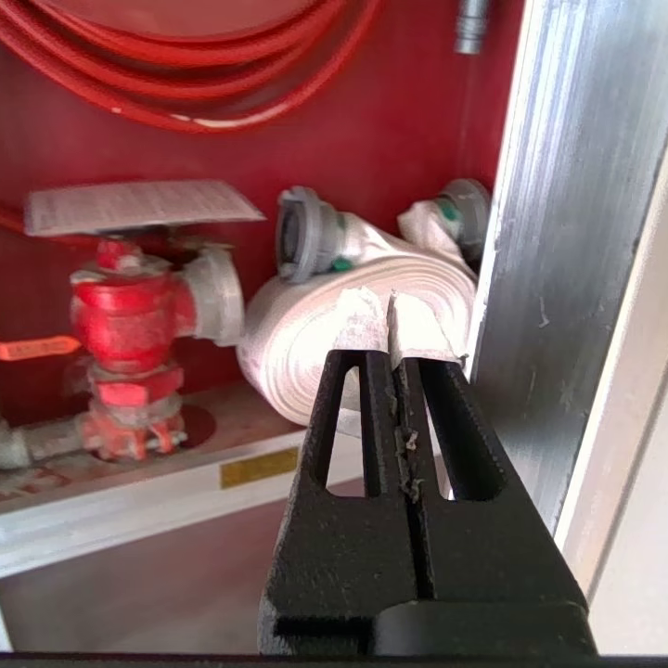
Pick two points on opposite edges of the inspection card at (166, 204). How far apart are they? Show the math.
True span ≈ 20.1 cm
Opposite edges: (24, 215), (246, 198)
Span in pixels = √((246 - 24)² + (215 - 198)²) = 223 px
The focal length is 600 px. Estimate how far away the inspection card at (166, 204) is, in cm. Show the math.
Depth = focal length × true span / span in pixels = 600 × 20.1 / 223 = 54.1 cm
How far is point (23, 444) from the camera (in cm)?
62.8
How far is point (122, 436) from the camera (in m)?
0.646
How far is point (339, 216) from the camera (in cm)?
68.8
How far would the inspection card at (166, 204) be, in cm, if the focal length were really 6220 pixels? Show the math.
Depth = focal length × true span / span in pixels = 6220 × 20.1 / 223 = 560.6 cm
